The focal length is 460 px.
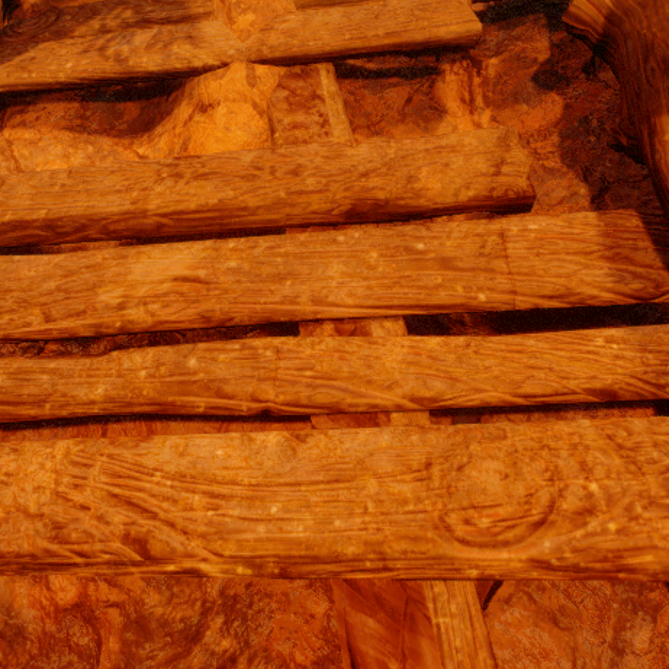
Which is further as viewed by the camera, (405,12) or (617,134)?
(405,12)

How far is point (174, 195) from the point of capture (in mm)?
1231

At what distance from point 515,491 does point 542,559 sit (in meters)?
0.11

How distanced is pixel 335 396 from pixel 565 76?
1.45 meters

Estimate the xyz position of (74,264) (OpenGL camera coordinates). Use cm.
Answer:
(-65, 18, -118)

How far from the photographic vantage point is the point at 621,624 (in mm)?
1077

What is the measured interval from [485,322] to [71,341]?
4.22 ft

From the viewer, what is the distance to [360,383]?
3.06ft

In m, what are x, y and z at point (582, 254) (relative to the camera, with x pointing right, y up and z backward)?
(0.54, 0.18, -0.99)

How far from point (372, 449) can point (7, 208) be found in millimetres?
1205

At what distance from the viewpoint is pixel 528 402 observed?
2.89 ft

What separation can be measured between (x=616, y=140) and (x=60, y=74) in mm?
1781

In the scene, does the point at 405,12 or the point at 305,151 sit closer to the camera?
the point at 305,151

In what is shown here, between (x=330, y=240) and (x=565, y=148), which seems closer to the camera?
(x=330, y=240)

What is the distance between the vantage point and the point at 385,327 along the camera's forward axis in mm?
1058

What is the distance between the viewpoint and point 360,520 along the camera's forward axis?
31.8 inches

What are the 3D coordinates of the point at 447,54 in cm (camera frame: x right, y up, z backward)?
(44, 108, -175)

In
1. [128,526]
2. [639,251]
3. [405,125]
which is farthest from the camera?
[405,125]

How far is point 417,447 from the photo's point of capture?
0.85 metres

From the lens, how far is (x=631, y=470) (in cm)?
78

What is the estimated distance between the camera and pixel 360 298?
102 centimetres

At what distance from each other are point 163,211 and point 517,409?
112 cm

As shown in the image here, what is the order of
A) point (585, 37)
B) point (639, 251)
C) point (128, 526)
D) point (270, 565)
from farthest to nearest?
point (585, 37)
point (639, 251)
point (128, 526)
point (270, 565)
